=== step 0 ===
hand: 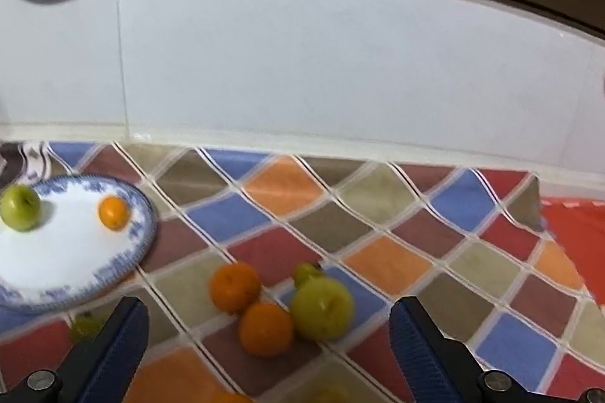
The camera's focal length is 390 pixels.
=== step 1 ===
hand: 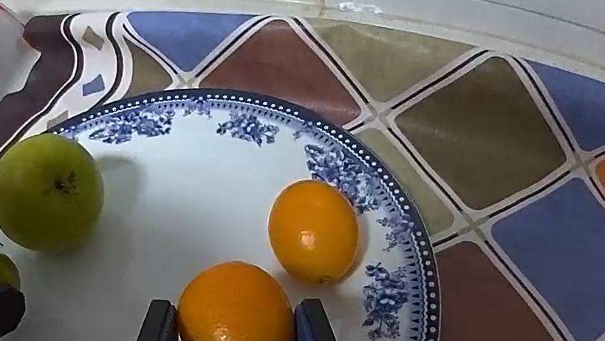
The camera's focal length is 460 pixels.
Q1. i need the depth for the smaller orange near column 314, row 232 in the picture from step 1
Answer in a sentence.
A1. The smaller orange near column 314, row 232 in the picture from step 1 has a depth from the camera of 151 mm.

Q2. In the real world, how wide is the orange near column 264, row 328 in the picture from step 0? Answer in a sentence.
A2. The width across the orange near column 264, row 328 in the picture from step 0 works out to 40 mm.

